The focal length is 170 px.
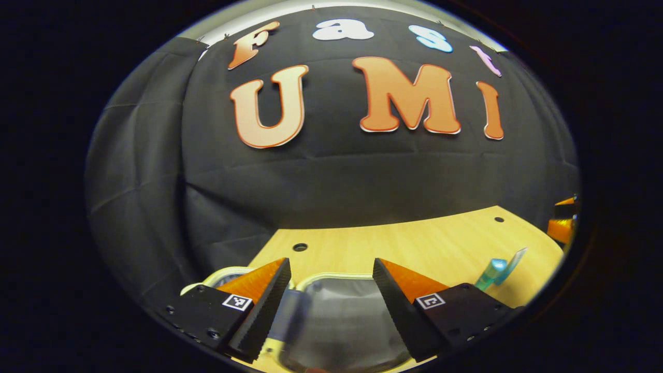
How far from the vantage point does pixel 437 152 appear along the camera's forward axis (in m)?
0.492

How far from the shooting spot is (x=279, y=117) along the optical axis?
1.650ft

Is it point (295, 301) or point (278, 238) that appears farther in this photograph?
point (278, 238)

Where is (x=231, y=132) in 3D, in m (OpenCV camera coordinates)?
(-0.391, -0.251, 0.532)

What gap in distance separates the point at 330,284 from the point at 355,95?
1.925 feet

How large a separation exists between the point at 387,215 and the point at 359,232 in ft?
0.432

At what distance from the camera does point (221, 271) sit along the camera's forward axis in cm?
30.7

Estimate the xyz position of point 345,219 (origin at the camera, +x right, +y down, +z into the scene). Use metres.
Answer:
(0.057, 0.134, 0.638)

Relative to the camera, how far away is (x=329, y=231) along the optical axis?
65.6 centimetres

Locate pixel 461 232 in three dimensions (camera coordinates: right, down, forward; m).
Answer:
(0.497, 0.187, 0.470)

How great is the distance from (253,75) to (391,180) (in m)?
0.700

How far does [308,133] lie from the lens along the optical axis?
51.3 cm

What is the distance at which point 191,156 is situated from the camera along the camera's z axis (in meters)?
0.548

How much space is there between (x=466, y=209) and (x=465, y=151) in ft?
1.023

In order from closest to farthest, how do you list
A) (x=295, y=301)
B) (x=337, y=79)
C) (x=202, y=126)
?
1. (x=295, y=301)
2. (x=337, y=79)
3. (x=202, y=126)

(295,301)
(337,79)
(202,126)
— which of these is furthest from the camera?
(202,126)

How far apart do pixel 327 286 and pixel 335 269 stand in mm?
125

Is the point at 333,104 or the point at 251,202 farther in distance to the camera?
the point at 251,202

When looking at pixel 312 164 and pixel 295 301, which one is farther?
pixel 312 164

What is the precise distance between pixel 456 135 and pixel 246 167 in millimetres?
812

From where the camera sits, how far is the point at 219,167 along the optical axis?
57.5 centimetres

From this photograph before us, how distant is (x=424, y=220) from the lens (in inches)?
24.09

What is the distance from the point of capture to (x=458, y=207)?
57.5 centimetres
